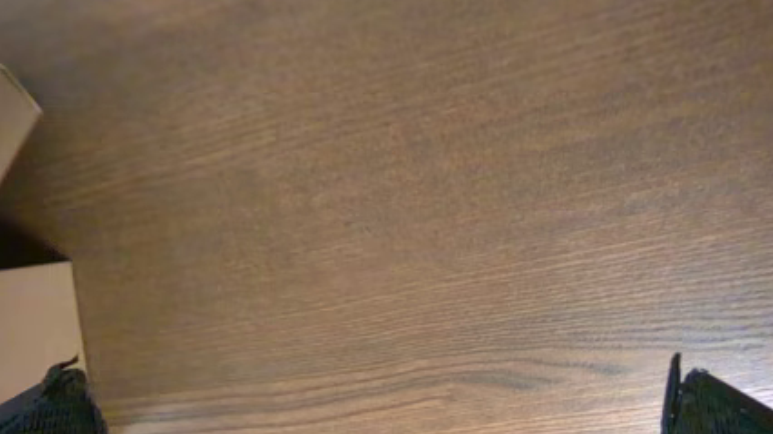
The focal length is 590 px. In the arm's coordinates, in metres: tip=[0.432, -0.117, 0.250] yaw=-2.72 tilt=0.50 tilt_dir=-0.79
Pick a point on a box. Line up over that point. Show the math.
Box: at (2, 335)
Going straight down, the gripper lands at: (470, 258)
Error right in the image: about -0.264 m
Error up in the image: about -0.045 m
Image right, in the arm's axes = (cos(yaw), sin(yaw)) = (cos(-2.72), sin(-2.72)) = (-0.912, -0.409)
Image up, in the arm's axes = (-sin(yaw), cos(yaw)) = (0.409, -0.912)
Move = error right * image right + error up * image up = -0.264 * (-0.912, -0.409) + (-0.045) * (0.409, -0.912) = (0.222, 0.149) m
Goal = tip + move = (0.432, -0.117) + (0.222, 0.149) = (0.654, 0.032) m
Distance to move = sqrt(0.222^2 + 0.149^2) = 0.267 m
Lined up already (within 0.02 m)? 0.267 >= 0.02, so no
